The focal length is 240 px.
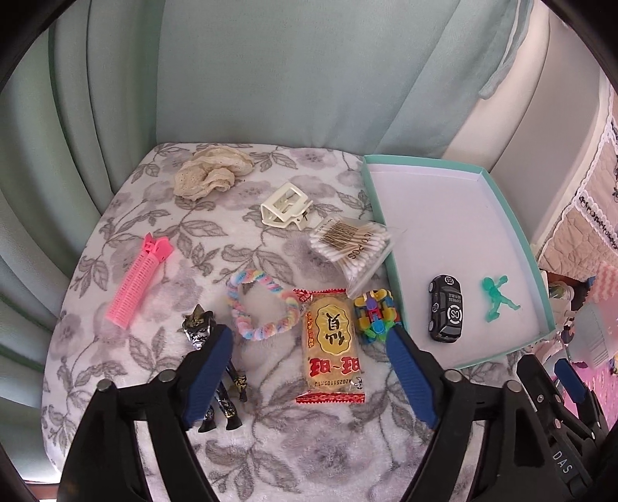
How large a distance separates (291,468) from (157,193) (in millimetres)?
365

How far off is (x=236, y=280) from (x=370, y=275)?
12.6 centimetres

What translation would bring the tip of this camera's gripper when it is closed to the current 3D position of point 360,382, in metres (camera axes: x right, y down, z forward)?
(0.042, 0.057, 0.038)

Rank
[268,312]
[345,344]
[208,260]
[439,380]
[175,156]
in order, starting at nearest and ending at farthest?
[439,380] < [345,344] < [268,312] < [208,260] < [175,156]

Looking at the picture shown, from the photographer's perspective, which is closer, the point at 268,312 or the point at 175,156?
the point at 268,312

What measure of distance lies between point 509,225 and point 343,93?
31.8 centimetres

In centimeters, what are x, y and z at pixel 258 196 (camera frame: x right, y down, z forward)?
(-6.3, -9.0, 29.6)

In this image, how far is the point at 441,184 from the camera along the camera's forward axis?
0.32 m

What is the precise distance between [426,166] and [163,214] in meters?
0.39

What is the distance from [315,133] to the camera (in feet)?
1.12

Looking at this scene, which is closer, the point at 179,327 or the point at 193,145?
the point at 179,327

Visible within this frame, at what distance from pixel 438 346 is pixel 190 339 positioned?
0.754 feet

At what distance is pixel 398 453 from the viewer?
0.490 feet

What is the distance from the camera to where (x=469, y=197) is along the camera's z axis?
0.30 meters

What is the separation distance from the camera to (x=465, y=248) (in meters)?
0.26

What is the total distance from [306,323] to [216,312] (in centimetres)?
8.6

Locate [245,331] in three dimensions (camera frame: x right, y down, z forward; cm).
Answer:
(-5.0, 5.2, 18.0)

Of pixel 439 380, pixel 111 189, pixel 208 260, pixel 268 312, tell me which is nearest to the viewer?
pixel 439 380

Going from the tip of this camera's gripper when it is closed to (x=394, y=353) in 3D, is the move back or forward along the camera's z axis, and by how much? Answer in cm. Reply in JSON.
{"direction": "back", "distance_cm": 3.4}

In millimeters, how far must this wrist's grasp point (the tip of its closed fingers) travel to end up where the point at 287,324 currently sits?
51

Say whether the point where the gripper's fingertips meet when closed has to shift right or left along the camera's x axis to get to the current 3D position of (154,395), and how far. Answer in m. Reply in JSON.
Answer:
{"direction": "left", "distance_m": 0.049}

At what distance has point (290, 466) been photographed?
140mm

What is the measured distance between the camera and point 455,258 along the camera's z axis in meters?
0.25

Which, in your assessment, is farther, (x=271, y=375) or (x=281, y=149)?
(x=281, y=149)

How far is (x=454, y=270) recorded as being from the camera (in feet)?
0.80

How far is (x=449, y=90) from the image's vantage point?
22.8cm

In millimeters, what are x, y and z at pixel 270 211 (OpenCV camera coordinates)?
(-40, -58, 249)
